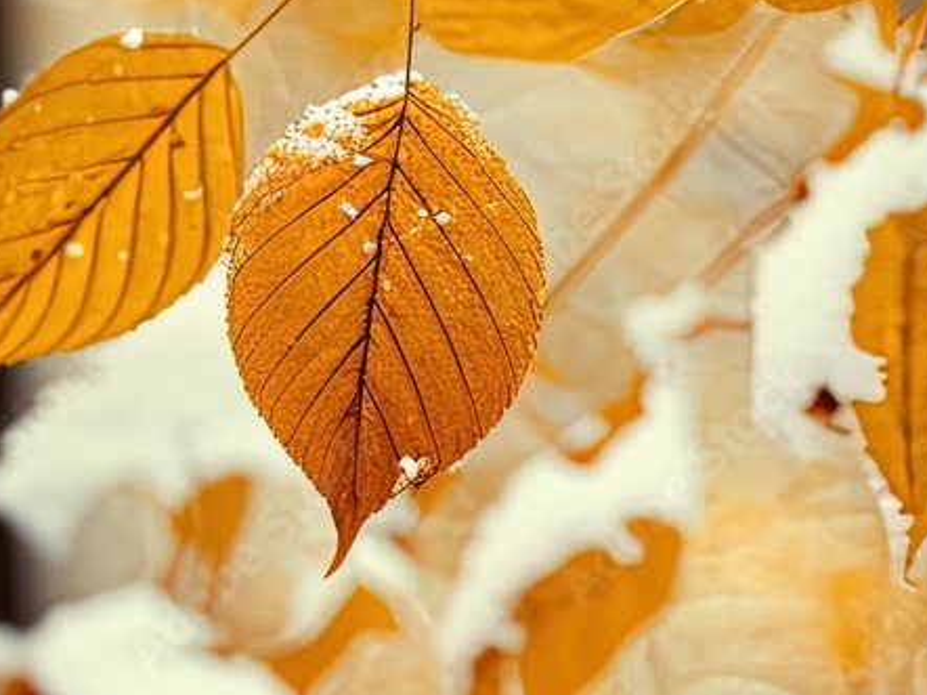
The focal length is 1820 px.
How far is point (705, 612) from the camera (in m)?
0.289
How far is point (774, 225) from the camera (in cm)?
28.8
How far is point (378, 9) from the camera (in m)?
0.281
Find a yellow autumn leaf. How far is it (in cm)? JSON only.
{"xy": [382, 290], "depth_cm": 26.6}
